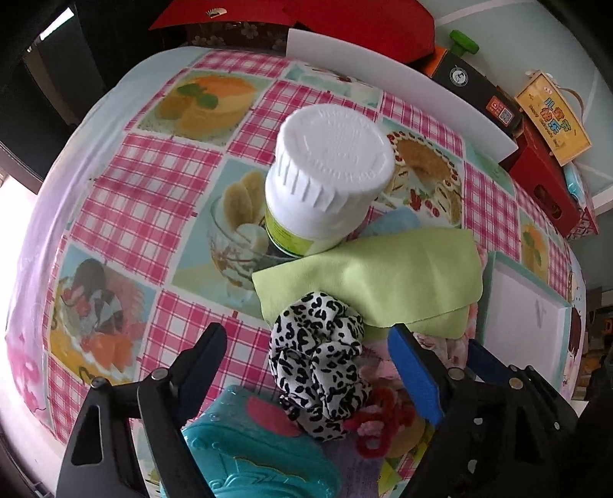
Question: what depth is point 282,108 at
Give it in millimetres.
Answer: Approx. 201mm

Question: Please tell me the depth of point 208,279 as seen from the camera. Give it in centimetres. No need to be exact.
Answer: Approx. 16cm

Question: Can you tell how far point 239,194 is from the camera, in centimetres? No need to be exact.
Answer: Approx. 18cm

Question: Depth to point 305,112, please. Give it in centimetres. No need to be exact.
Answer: Approx. 9cm

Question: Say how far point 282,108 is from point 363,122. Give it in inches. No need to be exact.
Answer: Approx. 6in

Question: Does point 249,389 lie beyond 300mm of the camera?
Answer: No

